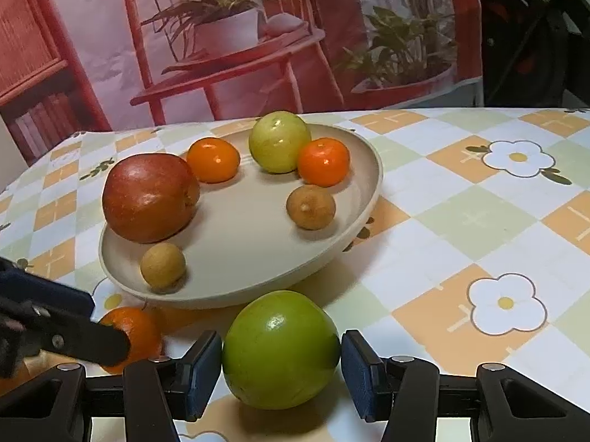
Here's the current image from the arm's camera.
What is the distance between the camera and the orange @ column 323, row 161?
279 mm
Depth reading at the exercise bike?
951 mm
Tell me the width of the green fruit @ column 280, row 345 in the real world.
43 mm
